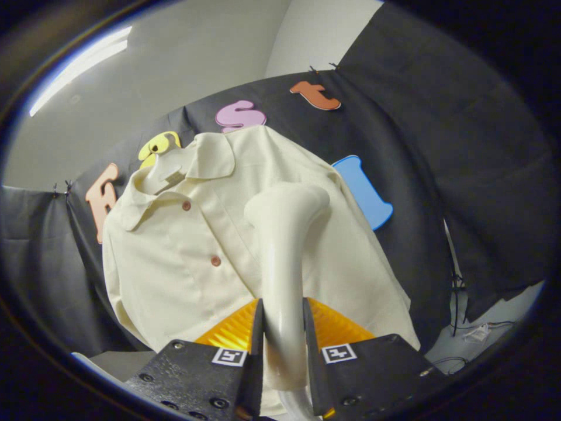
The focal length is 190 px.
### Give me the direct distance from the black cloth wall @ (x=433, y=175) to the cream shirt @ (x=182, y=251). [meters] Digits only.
0.910

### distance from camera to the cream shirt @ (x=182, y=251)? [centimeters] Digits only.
23.0

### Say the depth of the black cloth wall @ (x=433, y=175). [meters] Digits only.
0.618

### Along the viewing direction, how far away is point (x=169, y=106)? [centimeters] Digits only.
152.0

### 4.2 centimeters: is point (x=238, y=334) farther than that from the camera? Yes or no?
yes

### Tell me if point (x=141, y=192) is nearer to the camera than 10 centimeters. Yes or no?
no

